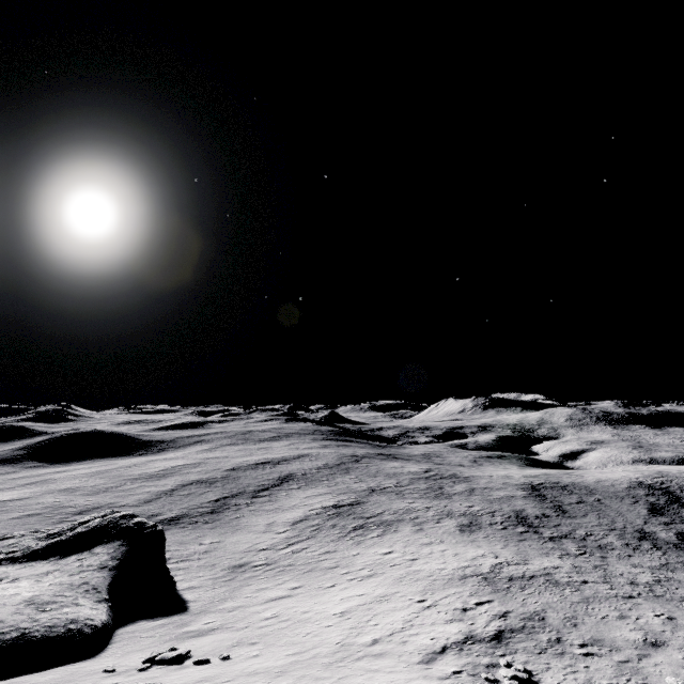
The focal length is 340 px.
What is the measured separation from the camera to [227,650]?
655 inches

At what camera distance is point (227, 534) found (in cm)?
4194

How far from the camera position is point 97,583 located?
2378 cm

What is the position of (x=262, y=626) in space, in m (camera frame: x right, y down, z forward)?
(-4.47, 15.99, 19.20)

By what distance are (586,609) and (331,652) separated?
49.2 ft

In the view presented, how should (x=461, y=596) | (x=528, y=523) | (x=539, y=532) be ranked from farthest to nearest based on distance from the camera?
(x=528, y=523)
(x=539, y=532)
(x=461, y=596)

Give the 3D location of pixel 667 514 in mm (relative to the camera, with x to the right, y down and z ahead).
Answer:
(40887, 21686, 42969)

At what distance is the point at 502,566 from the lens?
26406 mm

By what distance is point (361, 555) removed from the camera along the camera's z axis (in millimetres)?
31625

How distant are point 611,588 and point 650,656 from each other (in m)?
9.69

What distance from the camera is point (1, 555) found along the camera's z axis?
29.2m

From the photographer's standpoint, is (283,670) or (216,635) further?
(216,635)

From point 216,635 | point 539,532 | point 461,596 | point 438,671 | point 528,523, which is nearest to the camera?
point 438,671

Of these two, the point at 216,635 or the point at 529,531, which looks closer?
the point at 216,635

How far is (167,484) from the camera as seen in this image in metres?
67.4

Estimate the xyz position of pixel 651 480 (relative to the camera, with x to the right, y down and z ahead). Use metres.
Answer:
(53.01, 23.71, 58.59)

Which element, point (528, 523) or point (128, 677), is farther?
point (528, 523)

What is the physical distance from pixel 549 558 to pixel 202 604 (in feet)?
92.2

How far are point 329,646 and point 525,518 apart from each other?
3429 cm

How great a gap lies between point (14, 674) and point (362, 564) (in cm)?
2173

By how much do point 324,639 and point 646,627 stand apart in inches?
654

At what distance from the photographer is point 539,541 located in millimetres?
34219

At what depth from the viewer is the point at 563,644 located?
1591 cm
